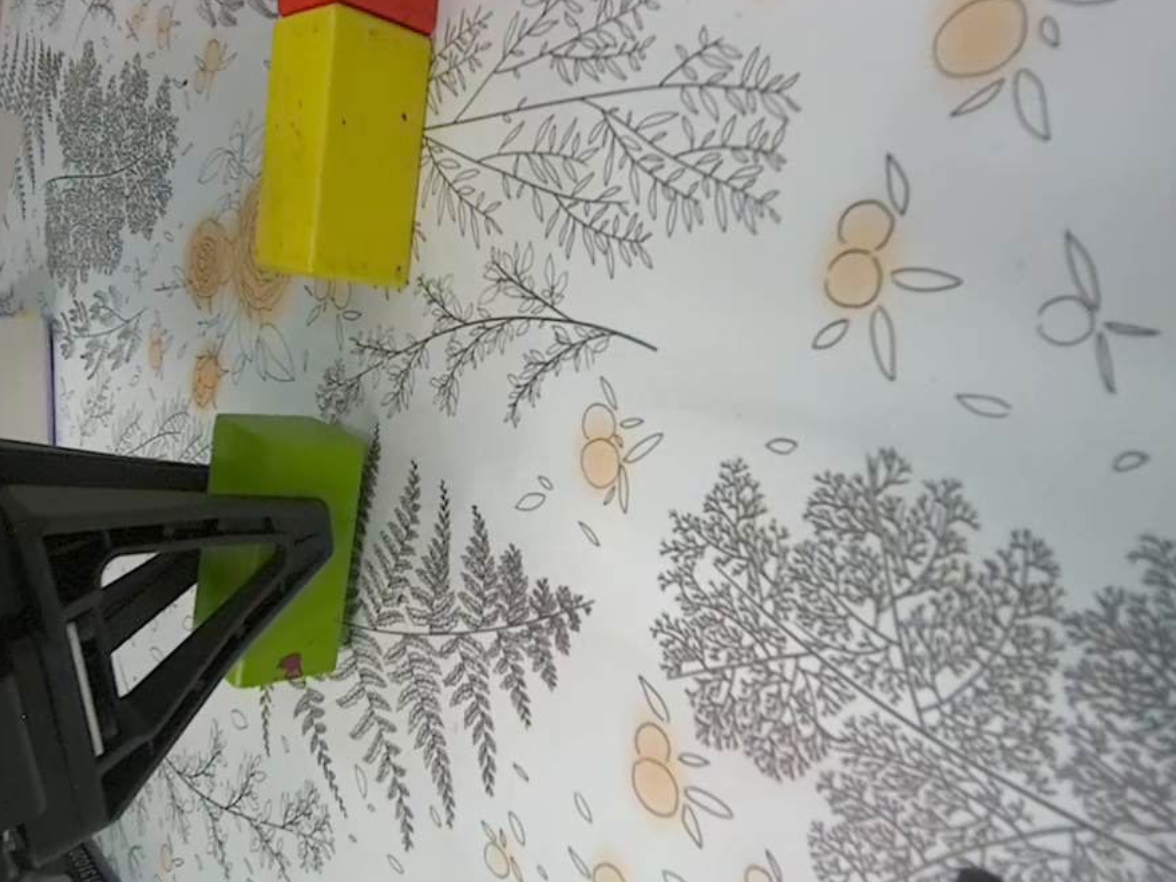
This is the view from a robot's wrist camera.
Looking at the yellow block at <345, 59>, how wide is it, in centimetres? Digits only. 3.9
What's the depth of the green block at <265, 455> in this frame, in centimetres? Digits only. 22.2
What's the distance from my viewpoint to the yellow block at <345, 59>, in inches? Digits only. 8.4
